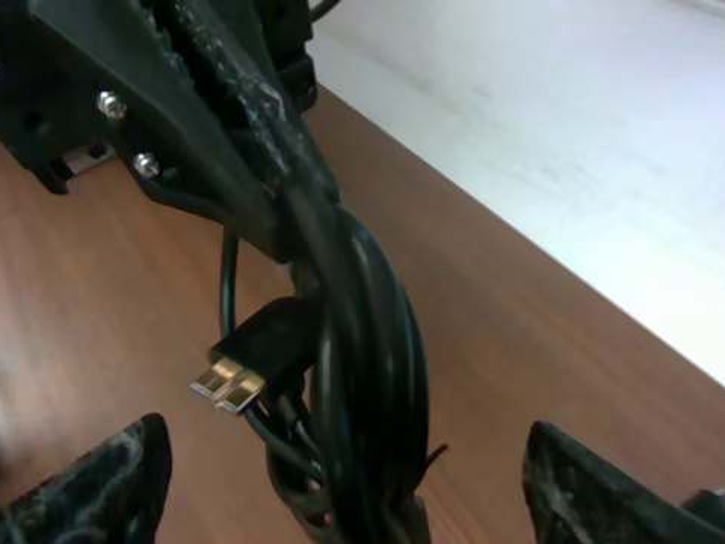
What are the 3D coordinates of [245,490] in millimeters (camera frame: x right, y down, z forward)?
(-112, 208, 464)

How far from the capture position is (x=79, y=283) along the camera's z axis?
0.608 m

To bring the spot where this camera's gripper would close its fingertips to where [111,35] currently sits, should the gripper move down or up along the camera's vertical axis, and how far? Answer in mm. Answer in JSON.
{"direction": "up", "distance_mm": 87}

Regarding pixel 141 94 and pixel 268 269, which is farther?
pixel 268 269

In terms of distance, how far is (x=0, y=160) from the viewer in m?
0.751

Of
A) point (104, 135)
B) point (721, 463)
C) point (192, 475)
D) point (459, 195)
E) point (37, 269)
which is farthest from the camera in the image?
point (459, 195)

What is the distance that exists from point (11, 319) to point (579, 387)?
2.227ft

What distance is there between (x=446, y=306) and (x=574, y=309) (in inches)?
7.32

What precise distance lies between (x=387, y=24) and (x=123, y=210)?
54.2 cm

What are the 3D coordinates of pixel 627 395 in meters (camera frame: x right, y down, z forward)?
(0.323, 0.150, 0.601)

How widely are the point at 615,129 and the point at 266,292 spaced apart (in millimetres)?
487

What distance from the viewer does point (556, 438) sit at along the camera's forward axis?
84 millimetres

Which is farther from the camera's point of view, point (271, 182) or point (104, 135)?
point (104, 135)

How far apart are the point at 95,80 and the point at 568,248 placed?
724mm

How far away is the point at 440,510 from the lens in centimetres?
47.6

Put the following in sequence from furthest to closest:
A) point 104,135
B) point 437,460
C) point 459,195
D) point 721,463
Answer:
point 459,195 → point 721,463 → point 437,460 → point 104,135

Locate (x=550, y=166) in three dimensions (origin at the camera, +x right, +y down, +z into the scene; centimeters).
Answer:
(27.0, -15.1, 70.7)

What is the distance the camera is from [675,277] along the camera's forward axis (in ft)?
2.052

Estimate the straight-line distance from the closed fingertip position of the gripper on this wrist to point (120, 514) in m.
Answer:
0.041

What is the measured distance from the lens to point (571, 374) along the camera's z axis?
0.612 metres

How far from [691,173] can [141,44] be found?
630 millimetres

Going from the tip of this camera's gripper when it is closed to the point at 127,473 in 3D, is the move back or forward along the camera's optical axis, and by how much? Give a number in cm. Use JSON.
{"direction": "back", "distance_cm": 2.0}

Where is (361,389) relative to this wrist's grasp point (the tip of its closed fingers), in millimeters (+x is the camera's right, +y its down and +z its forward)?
(2, -13, -5)

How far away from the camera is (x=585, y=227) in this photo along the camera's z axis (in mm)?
699

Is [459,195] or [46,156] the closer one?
[46,156]

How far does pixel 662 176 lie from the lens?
0.593 metres

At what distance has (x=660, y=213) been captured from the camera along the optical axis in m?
0.611
